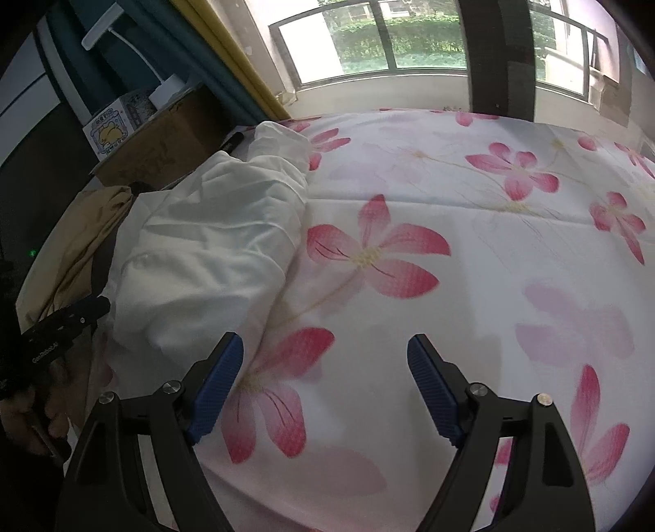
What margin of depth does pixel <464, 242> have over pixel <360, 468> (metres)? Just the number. 0.06
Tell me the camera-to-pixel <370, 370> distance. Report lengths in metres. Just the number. 0.13
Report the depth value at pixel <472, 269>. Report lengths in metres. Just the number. 0.14
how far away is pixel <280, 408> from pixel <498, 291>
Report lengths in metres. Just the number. 0.15
